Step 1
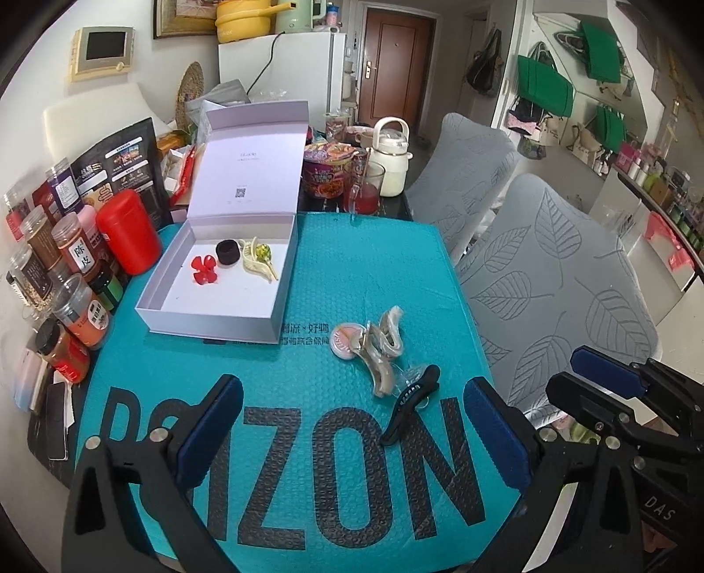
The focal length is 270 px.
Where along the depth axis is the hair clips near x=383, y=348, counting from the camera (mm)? about 323 mm
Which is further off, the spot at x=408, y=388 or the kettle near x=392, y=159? the kettle near x=392, y=159
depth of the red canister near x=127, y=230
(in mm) about 354 mm
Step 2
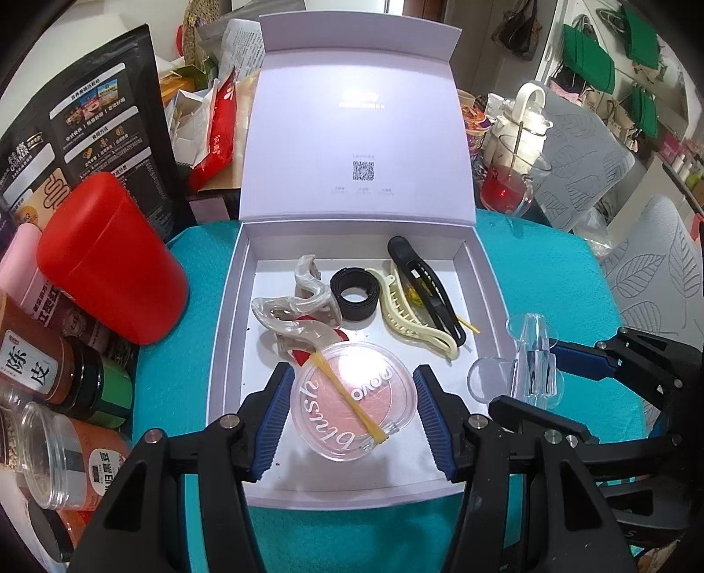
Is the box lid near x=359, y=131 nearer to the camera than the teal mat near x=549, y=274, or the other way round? the box lid
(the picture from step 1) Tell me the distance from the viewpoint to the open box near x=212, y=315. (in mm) about 311 mm
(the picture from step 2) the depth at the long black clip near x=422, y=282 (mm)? about 228 mm
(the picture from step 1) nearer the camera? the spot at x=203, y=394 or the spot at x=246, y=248 the spot at x=203, y=394
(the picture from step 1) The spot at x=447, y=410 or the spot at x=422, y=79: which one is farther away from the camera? the spot at x=422, y=79
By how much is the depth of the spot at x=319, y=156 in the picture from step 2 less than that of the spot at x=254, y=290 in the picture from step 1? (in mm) 191 mm
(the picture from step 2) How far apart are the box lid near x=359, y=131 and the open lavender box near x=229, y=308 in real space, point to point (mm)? about 196 mm
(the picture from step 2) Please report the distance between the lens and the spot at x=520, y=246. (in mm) about 301 mm
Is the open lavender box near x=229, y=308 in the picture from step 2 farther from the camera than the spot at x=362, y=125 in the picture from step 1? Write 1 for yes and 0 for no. 0
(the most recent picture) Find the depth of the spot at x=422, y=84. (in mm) about 222 mm
